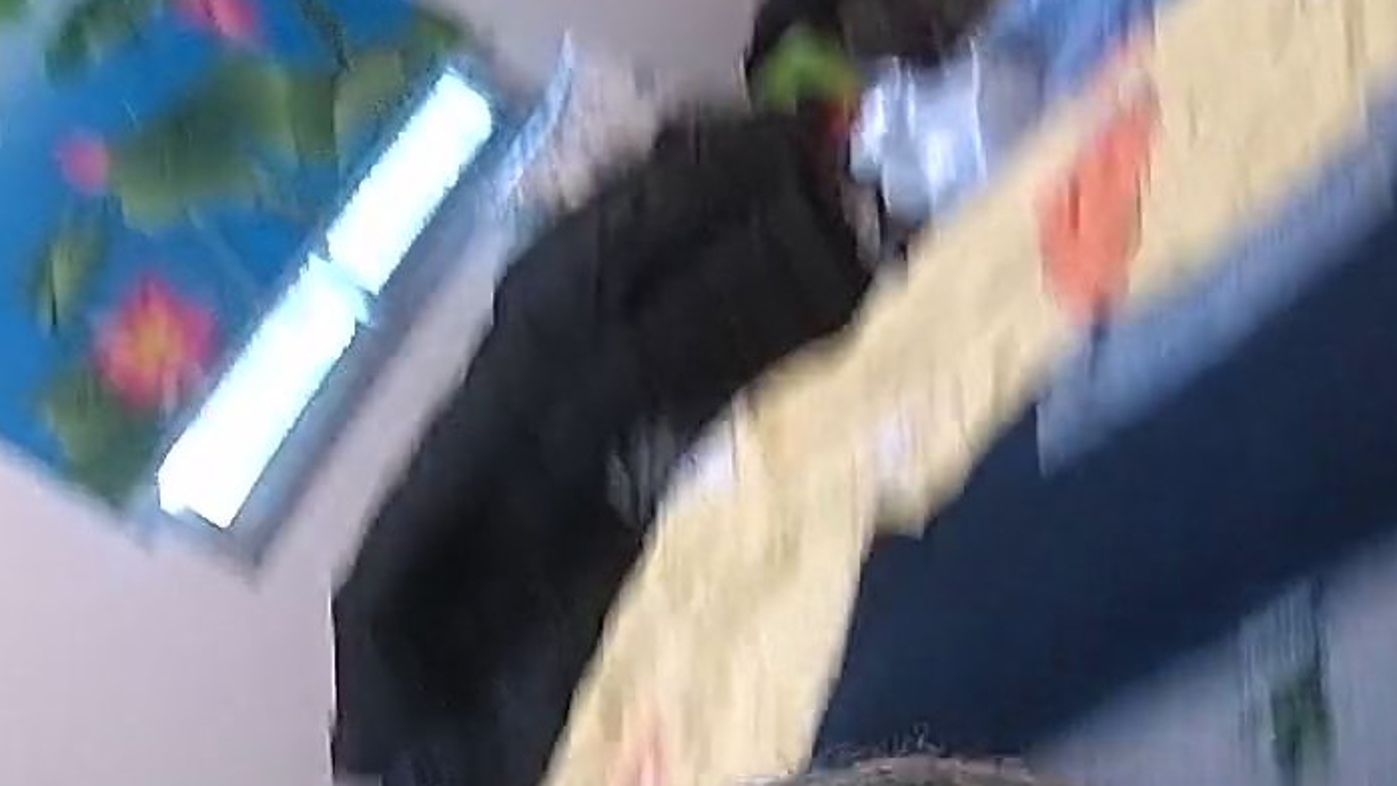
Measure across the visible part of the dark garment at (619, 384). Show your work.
True size: about 69.1 cm
Opposite edges: (360, 778), (796, 117)
Size in the image = sqrt((796 - 360)^2 + (778 - 117)^2) = 792 px
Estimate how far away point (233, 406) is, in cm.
255.9
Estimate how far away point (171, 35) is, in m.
2.701
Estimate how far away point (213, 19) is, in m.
2.741
